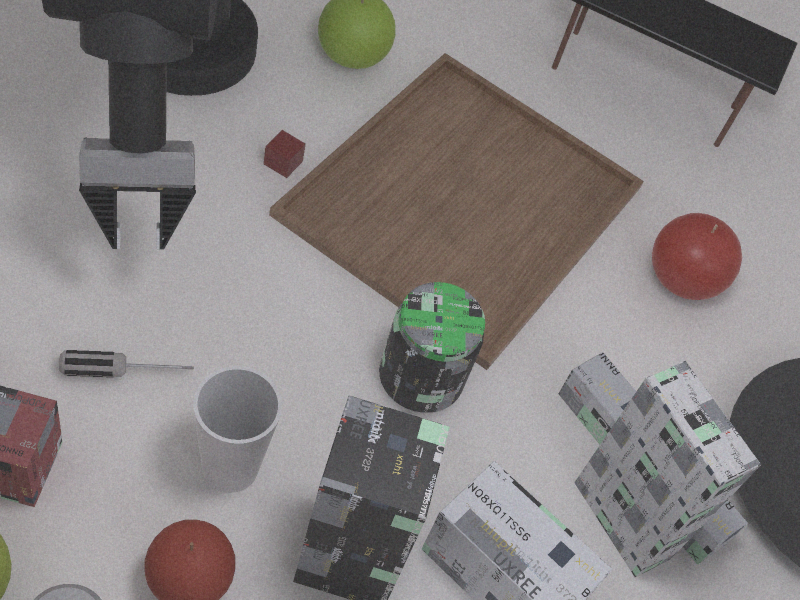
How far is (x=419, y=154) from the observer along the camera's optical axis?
3.891 ft

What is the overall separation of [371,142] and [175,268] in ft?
0.822

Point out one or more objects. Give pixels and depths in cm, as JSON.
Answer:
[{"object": "tray", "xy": [460, 199], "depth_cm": 116.2}, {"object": "cube", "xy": [284, 153], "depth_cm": 112.3}]

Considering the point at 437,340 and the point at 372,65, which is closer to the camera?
the point at 437,340

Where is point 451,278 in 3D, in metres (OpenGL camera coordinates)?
(0.049, 0.020, -1.105)

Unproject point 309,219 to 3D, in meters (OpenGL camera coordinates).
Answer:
(-0.086, 0.077, -1.115)

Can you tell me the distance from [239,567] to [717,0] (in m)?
0.914

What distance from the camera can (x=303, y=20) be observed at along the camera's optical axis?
1.270 m

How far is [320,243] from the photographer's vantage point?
1.091 m

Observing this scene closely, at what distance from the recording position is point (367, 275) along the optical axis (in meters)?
1.079

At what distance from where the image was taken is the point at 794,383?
109.0cm

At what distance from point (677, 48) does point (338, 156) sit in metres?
0.366

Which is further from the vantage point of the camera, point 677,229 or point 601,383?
point 677,229

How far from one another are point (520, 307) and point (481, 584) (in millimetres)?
292

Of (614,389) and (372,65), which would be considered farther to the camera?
(372,65)

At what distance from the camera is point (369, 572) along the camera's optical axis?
864 millimetres

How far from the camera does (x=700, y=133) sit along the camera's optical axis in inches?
50.35

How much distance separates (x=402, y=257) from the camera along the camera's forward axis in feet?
3.638
